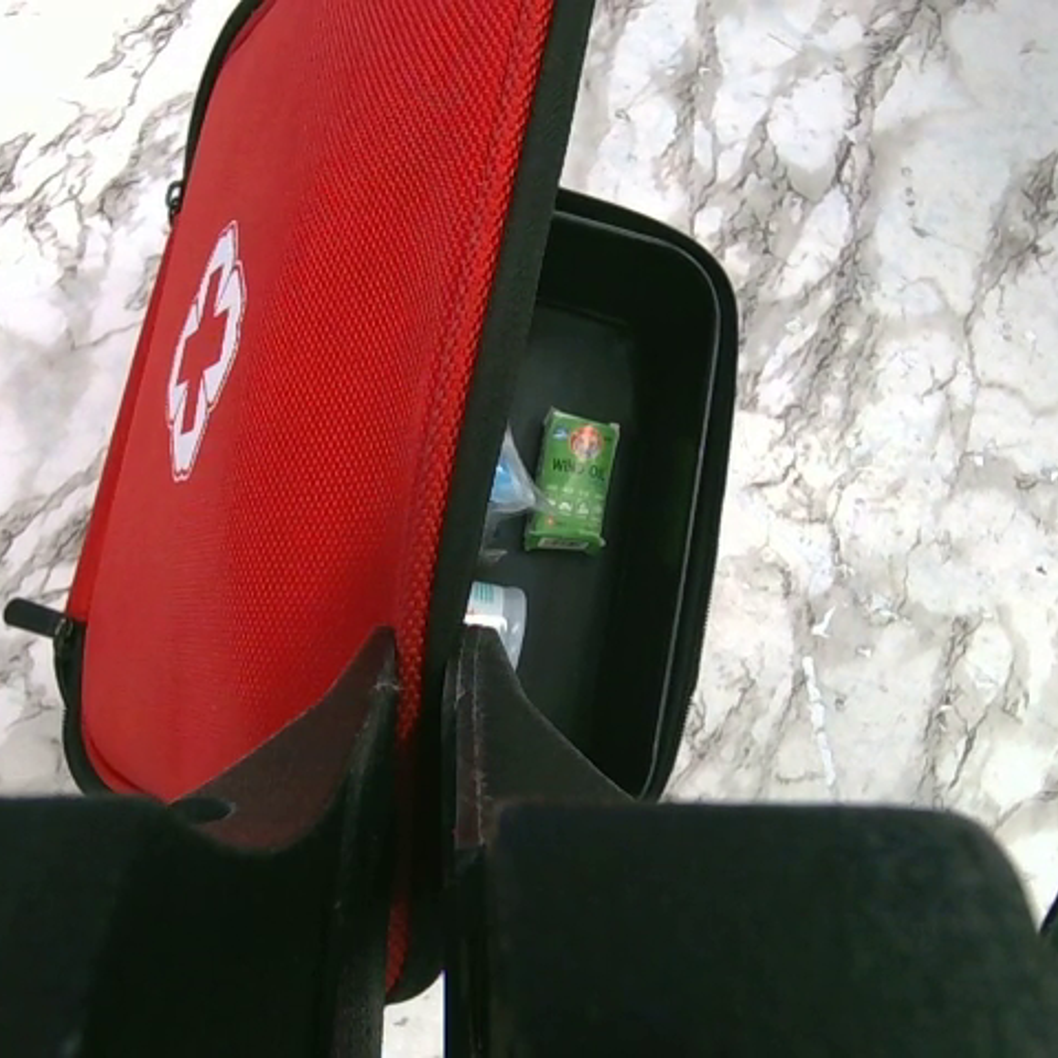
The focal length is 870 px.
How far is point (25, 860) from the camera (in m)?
0.033
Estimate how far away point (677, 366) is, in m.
0.389
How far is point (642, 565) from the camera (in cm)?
38.2
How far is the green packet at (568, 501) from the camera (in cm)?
40.2
